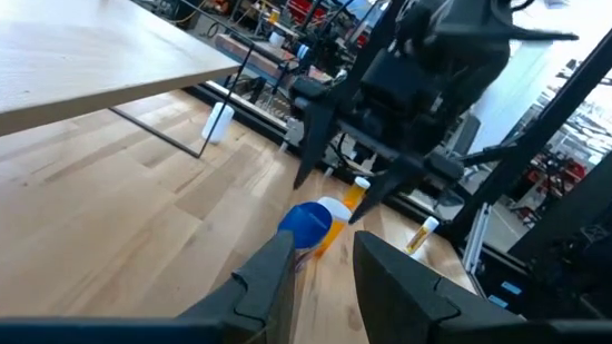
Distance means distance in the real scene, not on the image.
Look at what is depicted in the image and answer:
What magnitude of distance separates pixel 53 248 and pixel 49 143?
0.160 m

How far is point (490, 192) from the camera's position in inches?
29.20

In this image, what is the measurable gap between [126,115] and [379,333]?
20.80 inches

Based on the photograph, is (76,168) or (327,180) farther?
(327,180)

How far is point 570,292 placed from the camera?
2.560 feet

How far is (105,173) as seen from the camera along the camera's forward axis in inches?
14.90

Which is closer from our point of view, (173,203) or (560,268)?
(173,203)

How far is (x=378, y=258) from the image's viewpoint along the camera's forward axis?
0.276 ft

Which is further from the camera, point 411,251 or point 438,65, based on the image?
point 411,251

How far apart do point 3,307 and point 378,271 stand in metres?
0.246

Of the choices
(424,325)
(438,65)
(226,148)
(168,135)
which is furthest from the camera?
(226,148)

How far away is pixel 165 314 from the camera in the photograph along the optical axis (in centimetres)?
26.8

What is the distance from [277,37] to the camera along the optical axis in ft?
7.694

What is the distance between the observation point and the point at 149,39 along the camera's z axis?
1.129ft

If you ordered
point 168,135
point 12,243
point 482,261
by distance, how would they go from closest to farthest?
1. point 12,243
2. point 168,135
3. point 482,261

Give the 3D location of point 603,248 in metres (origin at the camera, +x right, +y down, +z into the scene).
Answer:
(0.619, 0.160, 0.751)

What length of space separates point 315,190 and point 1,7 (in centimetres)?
48.9

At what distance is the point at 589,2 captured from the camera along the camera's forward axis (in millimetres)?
3624

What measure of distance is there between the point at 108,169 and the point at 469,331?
41.4cm

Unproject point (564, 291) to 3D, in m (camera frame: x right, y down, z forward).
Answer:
(0.566, 0.261, 0.785)

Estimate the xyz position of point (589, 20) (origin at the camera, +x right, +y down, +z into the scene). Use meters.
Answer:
(2.751, -1.468, 3.597)

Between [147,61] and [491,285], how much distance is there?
2.688ft

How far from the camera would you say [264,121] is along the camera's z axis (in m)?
0.795
